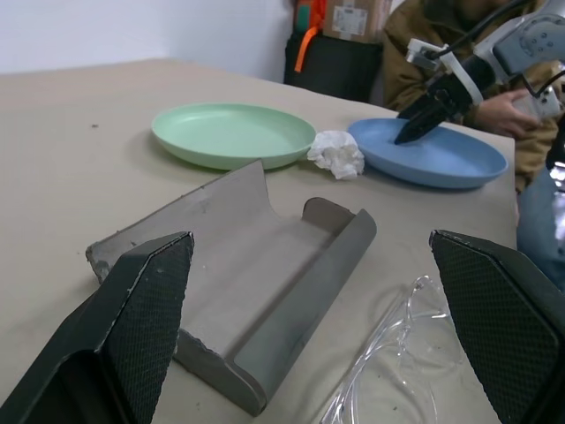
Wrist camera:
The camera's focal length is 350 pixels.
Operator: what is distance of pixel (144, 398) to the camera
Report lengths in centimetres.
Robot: about 6.7cm
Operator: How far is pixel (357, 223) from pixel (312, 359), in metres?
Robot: about 0.093m
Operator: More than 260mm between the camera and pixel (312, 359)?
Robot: no
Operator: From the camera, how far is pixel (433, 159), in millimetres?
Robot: about 422mm
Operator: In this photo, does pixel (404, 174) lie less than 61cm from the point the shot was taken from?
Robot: yes
